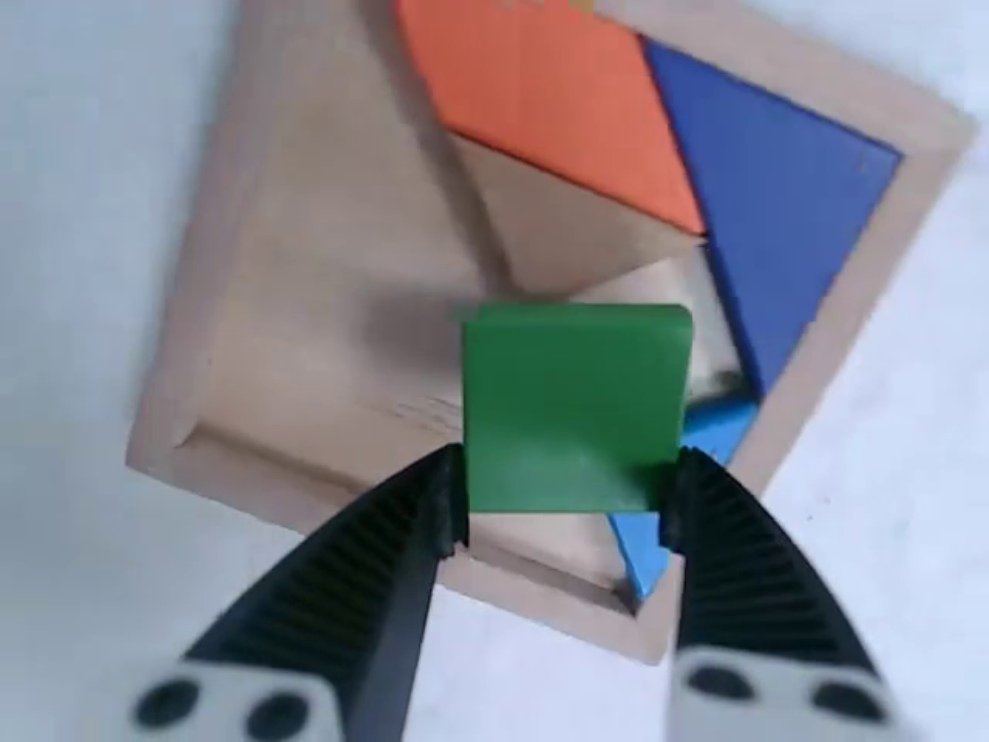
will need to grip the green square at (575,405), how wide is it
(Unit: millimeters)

36 mm

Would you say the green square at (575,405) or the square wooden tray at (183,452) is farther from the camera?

the square wooden tray

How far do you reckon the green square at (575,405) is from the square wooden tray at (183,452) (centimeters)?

8.4 cm

